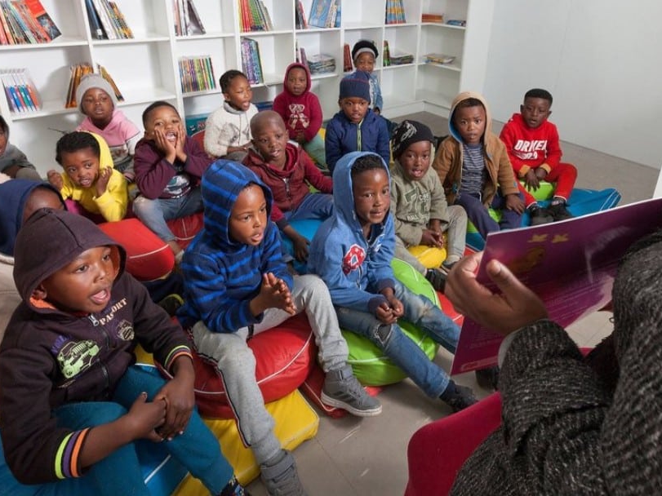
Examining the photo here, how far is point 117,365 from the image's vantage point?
59.6 inches

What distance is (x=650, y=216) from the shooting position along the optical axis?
28.8 inches

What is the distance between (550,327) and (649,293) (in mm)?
199

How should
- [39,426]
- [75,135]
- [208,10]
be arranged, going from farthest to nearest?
[208,10] > [75,135] > [39,426]

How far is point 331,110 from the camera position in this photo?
5376 mm

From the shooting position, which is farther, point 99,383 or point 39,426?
point 99,383

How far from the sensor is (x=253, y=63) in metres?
4.46

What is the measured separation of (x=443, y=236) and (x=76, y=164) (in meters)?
1.98

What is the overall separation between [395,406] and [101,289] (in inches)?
45.4

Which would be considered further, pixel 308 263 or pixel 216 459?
pixel 308 263

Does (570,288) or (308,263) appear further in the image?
(308,263)

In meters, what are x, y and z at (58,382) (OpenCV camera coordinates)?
(-0.72, 0.35, 1.37)

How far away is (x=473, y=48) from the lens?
519 centimetres

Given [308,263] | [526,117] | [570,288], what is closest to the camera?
[570,288]

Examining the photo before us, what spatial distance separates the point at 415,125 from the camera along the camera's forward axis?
2.65 metres

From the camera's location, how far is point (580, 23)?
4557mm

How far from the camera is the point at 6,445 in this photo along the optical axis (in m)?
1.24

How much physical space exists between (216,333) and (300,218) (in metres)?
1.26

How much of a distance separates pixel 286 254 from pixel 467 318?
1.77 m

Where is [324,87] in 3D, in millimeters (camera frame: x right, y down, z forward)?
(-63, -1681, 5251)

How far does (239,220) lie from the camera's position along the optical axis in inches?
68.3

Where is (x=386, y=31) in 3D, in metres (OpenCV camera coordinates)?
(0.62, -2.42, 5.54)

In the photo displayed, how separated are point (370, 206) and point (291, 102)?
2.25 meters
